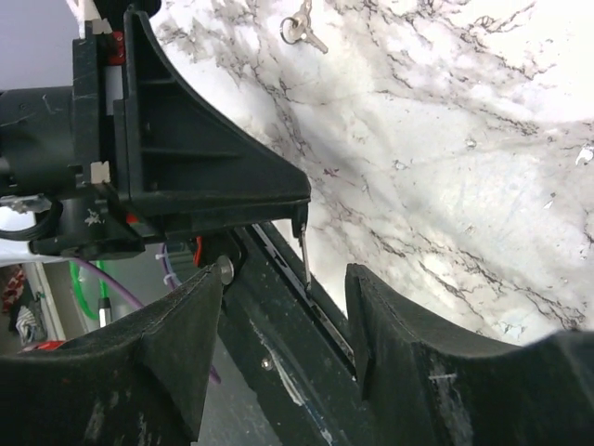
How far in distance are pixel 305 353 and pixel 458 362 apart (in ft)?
0.918

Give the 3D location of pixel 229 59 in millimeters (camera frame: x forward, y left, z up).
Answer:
(349, 68, 161)

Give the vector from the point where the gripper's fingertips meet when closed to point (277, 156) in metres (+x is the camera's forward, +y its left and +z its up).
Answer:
(0.033, 0.005, 0.054)

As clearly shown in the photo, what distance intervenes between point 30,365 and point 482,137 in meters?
0.212

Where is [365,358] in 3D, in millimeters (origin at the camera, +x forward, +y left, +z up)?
(116, -21, -42)

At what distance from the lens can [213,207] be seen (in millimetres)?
172

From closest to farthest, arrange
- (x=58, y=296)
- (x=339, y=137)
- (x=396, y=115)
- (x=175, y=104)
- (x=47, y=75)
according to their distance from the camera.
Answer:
(x=175, y=104) < (x=396, y=115) < (x=339, y=137) < (x=47, y=75) < (x=58, y=296)

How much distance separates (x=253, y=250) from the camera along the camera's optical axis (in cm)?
34.9

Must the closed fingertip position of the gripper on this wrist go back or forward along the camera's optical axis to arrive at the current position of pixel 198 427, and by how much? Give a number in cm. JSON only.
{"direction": "back", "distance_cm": 3.6}

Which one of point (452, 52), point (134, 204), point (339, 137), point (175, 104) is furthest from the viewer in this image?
point (339, 137)

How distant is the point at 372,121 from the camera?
0.801ft

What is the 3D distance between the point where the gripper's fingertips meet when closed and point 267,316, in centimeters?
20.6

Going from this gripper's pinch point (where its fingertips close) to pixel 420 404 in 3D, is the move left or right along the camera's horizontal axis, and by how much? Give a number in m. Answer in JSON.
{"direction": "right", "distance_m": 0.027}

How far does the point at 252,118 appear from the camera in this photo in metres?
0.332

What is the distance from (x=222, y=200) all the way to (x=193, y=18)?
31.5cm

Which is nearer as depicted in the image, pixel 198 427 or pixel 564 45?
pixel 198 427

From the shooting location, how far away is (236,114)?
349 millimetres

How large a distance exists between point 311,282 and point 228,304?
0.407 ft

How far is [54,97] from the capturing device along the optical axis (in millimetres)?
166

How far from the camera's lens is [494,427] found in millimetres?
45

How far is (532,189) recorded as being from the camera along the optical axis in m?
0.183

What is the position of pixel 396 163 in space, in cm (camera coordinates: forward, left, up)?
(23.5, -6.3, 4.0)

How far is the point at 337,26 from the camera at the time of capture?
10.15 inches

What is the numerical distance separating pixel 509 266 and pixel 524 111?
80 millimetres

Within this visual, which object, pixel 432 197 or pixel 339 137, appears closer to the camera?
pixel 432 197

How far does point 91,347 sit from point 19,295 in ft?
8.856

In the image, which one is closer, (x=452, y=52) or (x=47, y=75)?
(x=452, y=52)
